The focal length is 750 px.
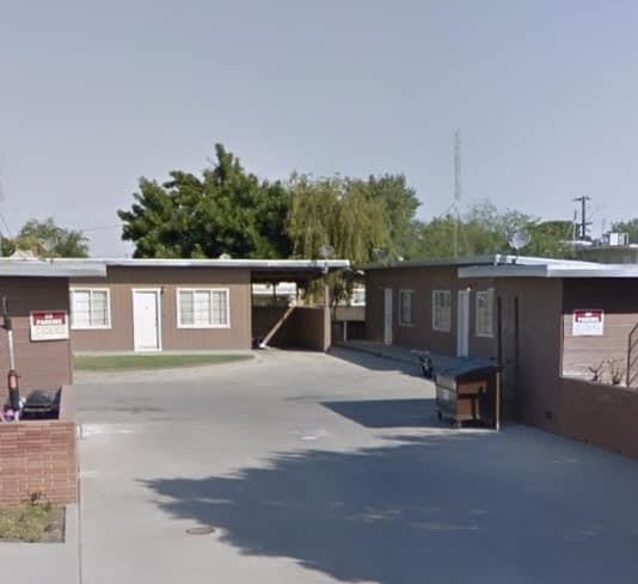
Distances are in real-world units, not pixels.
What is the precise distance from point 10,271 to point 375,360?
1503 cm

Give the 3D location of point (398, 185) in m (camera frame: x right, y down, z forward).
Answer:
(7.22, -9.67, 68.28)

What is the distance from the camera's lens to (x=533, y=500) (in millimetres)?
8786

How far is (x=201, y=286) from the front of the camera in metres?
26.4

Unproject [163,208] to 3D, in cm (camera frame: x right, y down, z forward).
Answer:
(-755, -405, 3625)

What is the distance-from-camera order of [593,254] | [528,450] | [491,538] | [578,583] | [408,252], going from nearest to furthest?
[578,583]
[491,538]
[528,450]
[593,254]
[408,252]

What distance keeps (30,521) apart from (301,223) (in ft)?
82.5

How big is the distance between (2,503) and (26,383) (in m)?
3.92

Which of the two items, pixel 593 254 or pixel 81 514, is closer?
pixel 81 514

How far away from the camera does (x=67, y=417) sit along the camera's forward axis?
9.12m

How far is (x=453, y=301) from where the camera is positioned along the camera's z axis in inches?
900

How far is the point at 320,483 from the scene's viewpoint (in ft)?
31.2

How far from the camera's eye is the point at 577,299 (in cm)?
1281

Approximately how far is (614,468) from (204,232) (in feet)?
87.8

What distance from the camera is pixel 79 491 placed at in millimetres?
9032

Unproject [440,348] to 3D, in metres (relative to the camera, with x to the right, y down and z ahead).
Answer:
(3.83, 1.77, 23.78)

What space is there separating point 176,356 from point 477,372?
46.3 ft

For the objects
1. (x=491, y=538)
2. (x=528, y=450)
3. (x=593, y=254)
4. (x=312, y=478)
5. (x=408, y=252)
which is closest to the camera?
(x=491, y=538)

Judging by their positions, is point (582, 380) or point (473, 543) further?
point (582, 380)

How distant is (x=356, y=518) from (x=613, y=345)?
7.16 metres

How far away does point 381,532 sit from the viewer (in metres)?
7.60

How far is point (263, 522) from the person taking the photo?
7898mm

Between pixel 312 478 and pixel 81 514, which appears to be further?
pixel 312 478
